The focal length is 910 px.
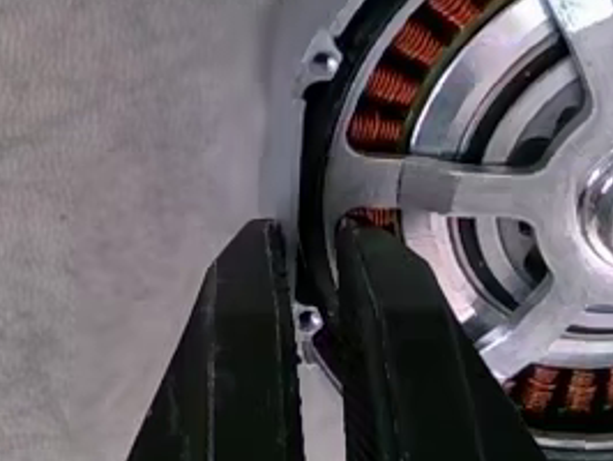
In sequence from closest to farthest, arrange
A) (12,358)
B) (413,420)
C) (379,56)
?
1. (413,420)
2. (379,56)
3. (12,358)

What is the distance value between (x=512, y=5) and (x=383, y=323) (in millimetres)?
39

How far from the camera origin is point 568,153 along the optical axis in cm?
10.1

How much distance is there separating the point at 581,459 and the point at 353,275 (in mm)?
55

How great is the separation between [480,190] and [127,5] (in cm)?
4.8

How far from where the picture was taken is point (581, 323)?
11.5cm

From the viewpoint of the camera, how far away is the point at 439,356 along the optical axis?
7.7 centimetres

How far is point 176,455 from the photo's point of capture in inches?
2.72

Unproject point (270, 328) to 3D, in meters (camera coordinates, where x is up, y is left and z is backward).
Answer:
(-0.008, 0.003, -0.078)

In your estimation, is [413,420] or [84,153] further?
[84,153]

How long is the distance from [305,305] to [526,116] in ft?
0.108

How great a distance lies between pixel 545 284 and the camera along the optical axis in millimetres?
109

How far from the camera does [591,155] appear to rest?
10.2cm

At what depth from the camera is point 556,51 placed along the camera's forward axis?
0.329ft

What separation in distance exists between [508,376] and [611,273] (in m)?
0.018

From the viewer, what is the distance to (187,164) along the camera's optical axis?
122 millimetres

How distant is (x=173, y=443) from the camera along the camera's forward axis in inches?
2.75

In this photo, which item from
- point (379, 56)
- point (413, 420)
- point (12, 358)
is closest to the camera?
point (413, 420)

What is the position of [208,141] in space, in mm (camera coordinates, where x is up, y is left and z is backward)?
(12, 13, -122)

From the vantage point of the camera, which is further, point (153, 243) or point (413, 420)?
point (153, 243)

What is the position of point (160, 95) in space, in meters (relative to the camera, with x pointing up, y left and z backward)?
(0.018, 0.019, -0.117)

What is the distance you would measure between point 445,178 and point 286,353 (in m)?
0.034

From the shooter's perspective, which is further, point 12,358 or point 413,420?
point 12,358
